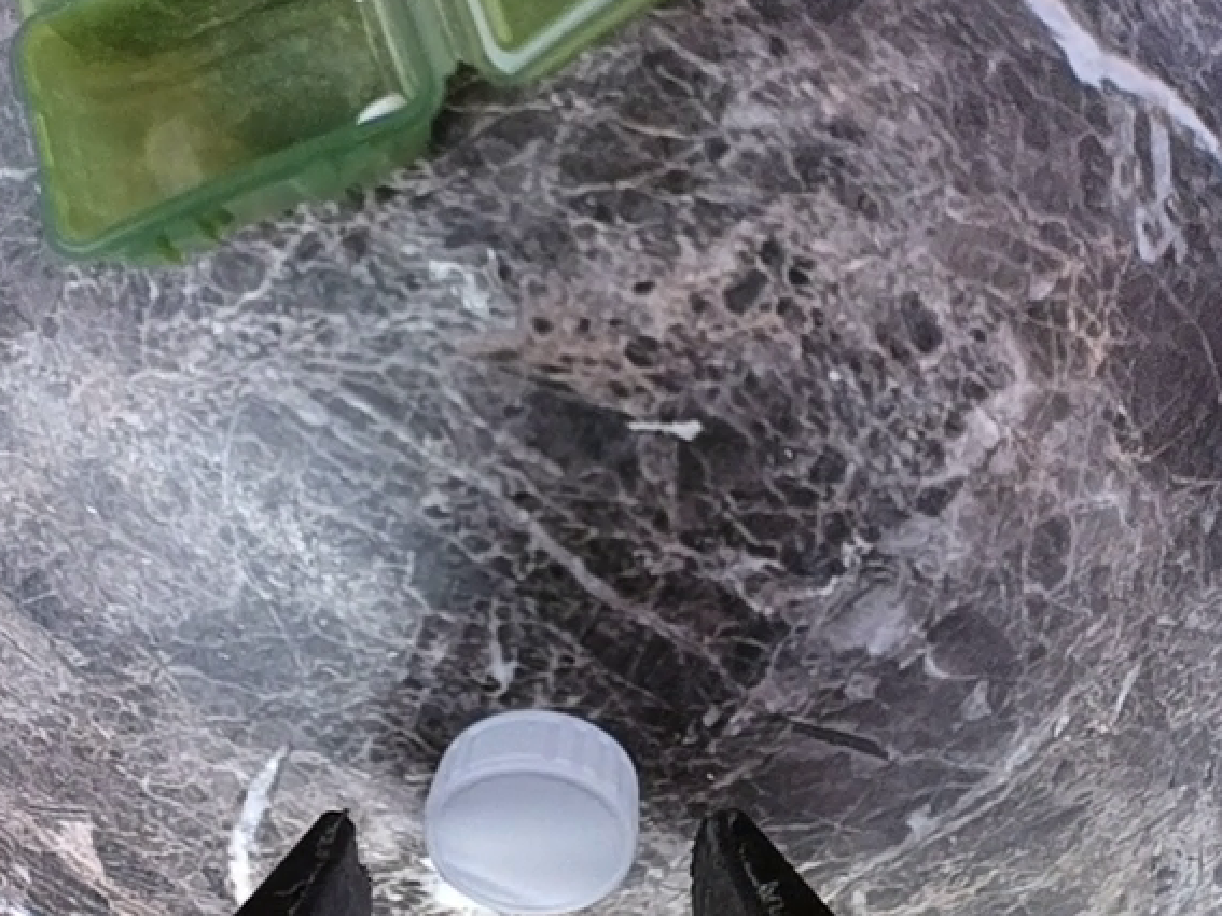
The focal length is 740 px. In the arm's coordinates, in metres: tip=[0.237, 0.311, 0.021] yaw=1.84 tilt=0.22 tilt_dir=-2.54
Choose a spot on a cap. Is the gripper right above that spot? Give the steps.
Cap: at (533, 807)
Where the gripper would land: (532, 849)
Gap right in the image ≈ 0.000 m
Gap up in the image ≈ 0.010 m
Image right, in the arm's axes = (cos(yaw), sin(yaw)) = (cos(1.84), sin(1.84)) = (-0.266, 0.964)
Image up, in the arm's axes = (-sin(yaw), cos(yaw)) = (-0.964, -0.266)
Move = gap right · image right + gap up · image up = 0.000 · (-0.266, 0.964) + 0.010 · (-0.964, -0.266) = (-0.010, -0.003) m
Goal = tip + move = (0.237, 0.311) + (-0.010, -0.003) = (0.227, 0.308) m
Length of the move = √((-0.010)² + (-0.003)²) = 0.010 m
Lined up (within 0.02 m)? 0.010 < 0.02, so yes
